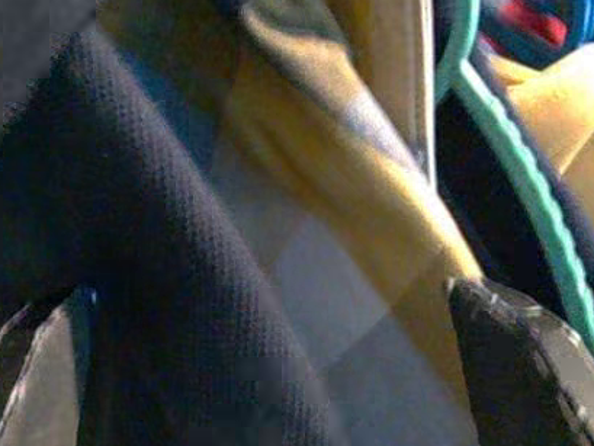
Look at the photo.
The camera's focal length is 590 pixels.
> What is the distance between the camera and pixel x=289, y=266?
About 11.7 cm
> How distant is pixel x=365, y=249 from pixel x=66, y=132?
About 6.2 cm
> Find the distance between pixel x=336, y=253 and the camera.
About 12.1 cm
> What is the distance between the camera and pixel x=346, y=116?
About 11.0 cm
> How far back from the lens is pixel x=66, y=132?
About 8.5 cm
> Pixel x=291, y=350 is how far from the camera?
About 9.8 cm
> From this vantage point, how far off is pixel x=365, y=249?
About 11.9 cm
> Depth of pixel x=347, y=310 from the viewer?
About 11.7 cm
